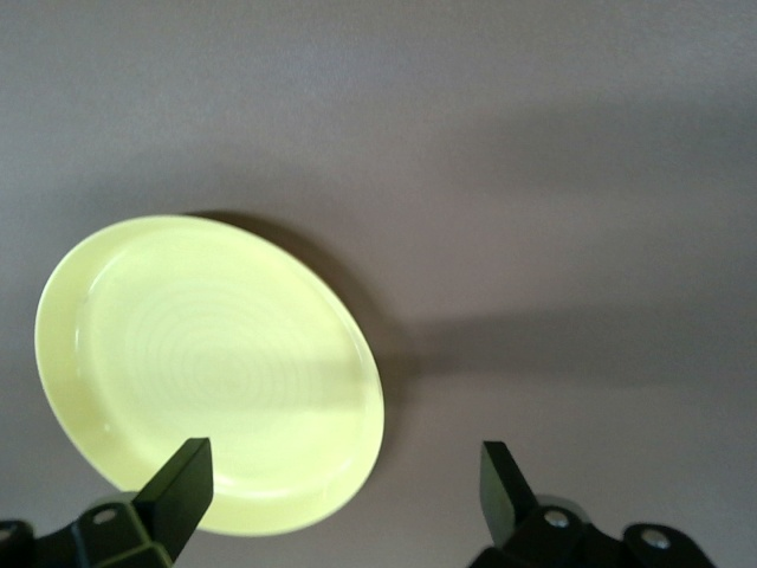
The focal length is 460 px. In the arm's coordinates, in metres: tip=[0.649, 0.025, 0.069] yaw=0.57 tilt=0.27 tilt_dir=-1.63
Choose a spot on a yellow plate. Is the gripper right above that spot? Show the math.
Yellow plate: pixel (182, 328)
Going straight down, the gripper lands at: (375, 375)
Offset right in the picture ~ -0.101 m
Offset up in the picture ~ 0.015 m
Picture right, in the arm's axes = (cos(yaw), sin(yaw)) = (cos(0.57), sin(0.57)) = (0.842, 0.540)
Picture up, in the arm's axes = (-sin(yaw), cos(yaw)) = (-0.540, 0.842)
Move = offset right * picture right + offset up * picture up = -0.101 * (0.842, 0.540) + 0.015 * (-0.540, 0.842) = (-0.093, -0.042) m
New position = tip + move = (0.649, 0.025) + (-0.093, -0.042) = (0.556, -0.017) m
Distance to move = sqrt((-0.093)**2 + (-0.042)**2) = 0.102 m
Lined up (within 0.02 m)? 0.102 >= 0.02, so no
